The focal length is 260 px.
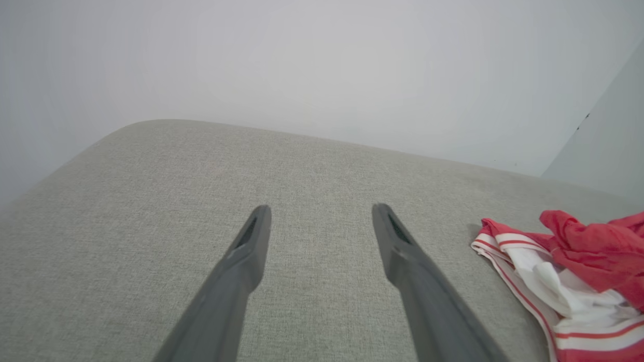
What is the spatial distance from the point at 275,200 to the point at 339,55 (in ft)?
1.26

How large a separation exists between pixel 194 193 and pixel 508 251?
327mm

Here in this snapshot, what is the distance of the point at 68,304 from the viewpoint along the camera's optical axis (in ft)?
0.57

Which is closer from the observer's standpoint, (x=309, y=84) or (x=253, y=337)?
(x=253, y=337)

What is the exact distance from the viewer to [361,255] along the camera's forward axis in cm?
23.9

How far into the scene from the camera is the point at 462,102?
1.957ft

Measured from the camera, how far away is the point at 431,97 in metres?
0.58

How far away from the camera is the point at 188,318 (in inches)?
2.39

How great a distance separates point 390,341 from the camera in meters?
0.19

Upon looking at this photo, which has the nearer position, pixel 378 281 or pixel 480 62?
pixel 378 281

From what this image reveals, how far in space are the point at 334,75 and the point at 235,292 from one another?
546 millimetres

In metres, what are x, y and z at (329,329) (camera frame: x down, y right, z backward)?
(0.107, 0.005, -0.186)

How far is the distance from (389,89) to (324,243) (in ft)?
1.47

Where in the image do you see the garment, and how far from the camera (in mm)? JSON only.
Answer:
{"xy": [579, 271], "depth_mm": 207}

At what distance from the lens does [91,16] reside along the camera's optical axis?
1.490ft

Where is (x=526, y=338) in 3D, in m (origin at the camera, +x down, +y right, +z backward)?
(0.131, 0.168, -0.204)

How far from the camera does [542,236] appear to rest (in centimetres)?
26.1

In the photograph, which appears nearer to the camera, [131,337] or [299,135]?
[131,337]
